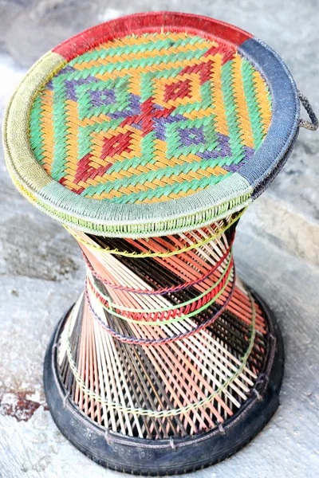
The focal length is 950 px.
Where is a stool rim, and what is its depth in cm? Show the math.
Location: (163, 210)
Opposite edges: (8, 167), (297, 110)
Size in the image = sqrt((297 - 8)**2 + (167 - 110)**2) = 295 px
True size ~ 35.1 cm
Distance = focal length * true size / size in the image = 950 * 35.1 / 295 = 113.0 cm
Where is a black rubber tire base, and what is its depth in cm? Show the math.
Location: (166, 450)
Opposite edges: (63, 433), (276, 407)
Size in the image = sqrt((276 - 63)**2 + (433 - 407)**2) = 215 px
True size ~ 30.4 cm
Distance = focal length * true size / size in the image = 950 * 30.4 / 215 = 134.3 cm
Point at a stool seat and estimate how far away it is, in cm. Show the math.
Location: (151, 125)
Opposite edges: (7, 151), (297, 96)
Size in the image = sqrt((297 - 7)**2 + (151 - 96)**2) = 295 px
True size ~ 36.7 cm
Distance = focal length * true size / size in the image = 950 * 36.7 / 295 = 118.2 cm
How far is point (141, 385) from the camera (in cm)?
133.2
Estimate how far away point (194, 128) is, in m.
1.180
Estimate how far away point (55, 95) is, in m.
1.243
